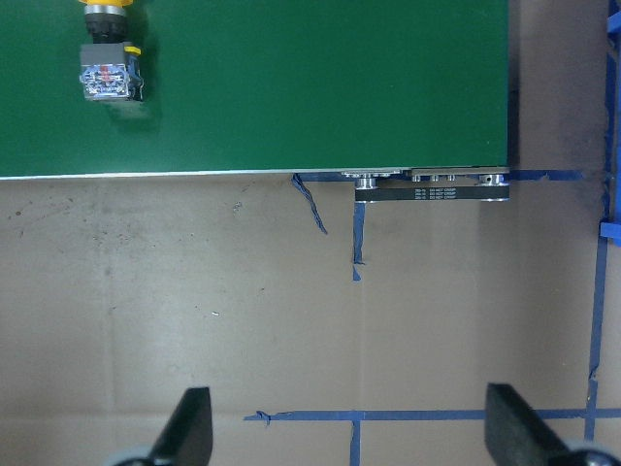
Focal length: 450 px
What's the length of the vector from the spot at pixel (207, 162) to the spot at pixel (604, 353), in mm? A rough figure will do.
425 millimeters
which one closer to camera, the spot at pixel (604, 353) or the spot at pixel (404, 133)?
The spot at pixel (404, 133)
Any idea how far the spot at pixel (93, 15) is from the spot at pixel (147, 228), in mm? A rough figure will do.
189 millimeters
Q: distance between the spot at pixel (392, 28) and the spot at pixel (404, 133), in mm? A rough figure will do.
82 millimeters
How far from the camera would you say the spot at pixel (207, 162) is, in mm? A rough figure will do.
361 millimeters
